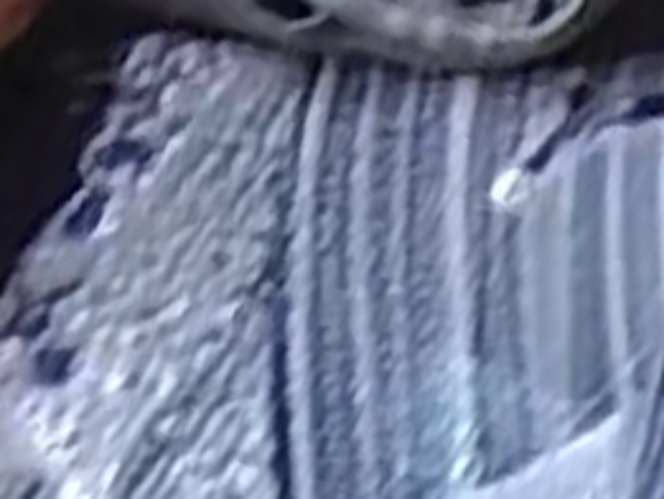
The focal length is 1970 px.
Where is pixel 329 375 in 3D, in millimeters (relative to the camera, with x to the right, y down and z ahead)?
(0, 23, 367)

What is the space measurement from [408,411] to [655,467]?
0.047m

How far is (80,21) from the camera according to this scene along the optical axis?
1.364 ft

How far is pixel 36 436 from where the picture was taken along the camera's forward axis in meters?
0.381

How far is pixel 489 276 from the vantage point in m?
0.369

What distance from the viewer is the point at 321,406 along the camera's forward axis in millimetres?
364

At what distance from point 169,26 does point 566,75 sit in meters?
0.085

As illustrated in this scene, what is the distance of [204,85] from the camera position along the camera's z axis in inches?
15.96

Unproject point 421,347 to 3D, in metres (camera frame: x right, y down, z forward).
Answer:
(0.017, 0.018, 0.366)

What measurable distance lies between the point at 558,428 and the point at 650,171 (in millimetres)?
54

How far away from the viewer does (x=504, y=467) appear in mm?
351

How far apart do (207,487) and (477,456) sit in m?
0.050

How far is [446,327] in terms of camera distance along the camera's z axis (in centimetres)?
36.7

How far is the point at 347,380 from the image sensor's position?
1.198 ft

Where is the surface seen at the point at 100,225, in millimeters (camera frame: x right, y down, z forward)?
(-46, -5, 396)

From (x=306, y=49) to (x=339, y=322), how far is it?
0.205 ft

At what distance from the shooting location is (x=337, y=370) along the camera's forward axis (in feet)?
1.204
